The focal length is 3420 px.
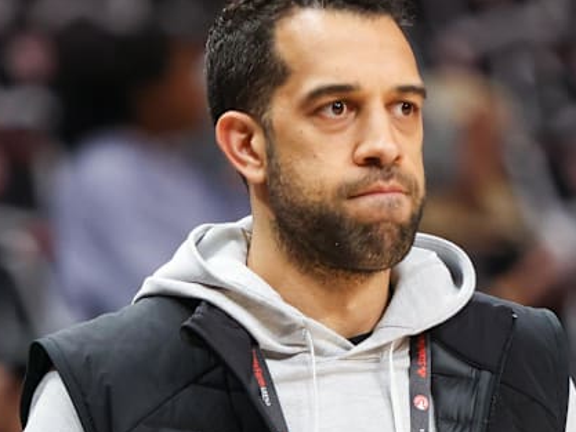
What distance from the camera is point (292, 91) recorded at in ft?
15.7

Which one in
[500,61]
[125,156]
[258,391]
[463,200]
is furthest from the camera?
[500,61]

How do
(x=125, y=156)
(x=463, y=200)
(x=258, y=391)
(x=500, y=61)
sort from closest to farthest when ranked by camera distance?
(x=258, y=391) → (x=125, y=156) → (x=463, y=200) → (x=500, y=61)

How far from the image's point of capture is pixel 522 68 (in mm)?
14894

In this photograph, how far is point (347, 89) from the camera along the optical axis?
470cm

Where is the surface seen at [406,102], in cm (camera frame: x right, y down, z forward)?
(17, -16, 483)

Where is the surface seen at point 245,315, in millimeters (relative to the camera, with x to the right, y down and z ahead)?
(-60, 139, 4775)

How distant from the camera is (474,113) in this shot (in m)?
13.3

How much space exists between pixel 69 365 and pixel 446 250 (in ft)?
3.05

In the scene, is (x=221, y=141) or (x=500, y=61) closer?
(x=221, y=141)

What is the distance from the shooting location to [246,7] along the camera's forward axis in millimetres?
4956

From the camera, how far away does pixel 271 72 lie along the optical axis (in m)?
4.83

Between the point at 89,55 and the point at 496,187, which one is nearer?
the point at 89,55

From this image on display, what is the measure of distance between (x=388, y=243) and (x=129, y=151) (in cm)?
488

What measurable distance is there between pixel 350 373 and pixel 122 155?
4.71 metres

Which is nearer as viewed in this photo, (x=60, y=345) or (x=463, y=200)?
(x=60, y=345)

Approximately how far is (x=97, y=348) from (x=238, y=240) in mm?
592

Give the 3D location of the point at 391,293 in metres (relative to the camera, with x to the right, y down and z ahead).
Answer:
(0.15, 0.12, 5.10)

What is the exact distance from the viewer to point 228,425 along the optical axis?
15.0 feet

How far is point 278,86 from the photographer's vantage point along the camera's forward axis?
15.8 ft

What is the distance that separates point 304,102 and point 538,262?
7402mm

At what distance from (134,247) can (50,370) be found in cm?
479

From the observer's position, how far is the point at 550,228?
44.5ft
